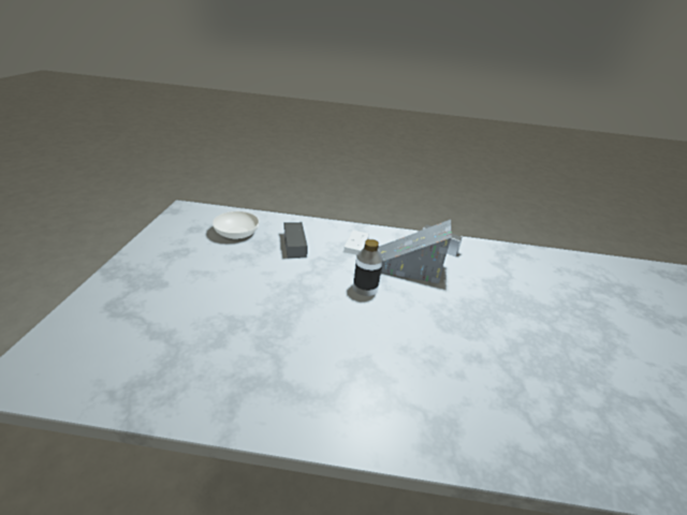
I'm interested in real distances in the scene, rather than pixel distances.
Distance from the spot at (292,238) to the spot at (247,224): 16.3cm
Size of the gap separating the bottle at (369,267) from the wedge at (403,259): 3.7cm
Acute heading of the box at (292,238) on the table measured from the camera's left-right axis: 79°
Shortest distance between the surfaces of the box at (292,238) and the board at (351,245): 9.1cm
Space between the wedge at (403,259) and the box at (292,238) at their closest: 12.8cm
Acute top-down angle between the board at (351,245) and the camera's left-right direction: 75°
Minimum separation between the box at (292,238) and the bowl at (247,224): 6.0cm
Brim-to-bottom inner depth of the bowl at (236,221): 3.2cm
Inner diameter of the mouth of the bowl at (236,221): 11.0cm
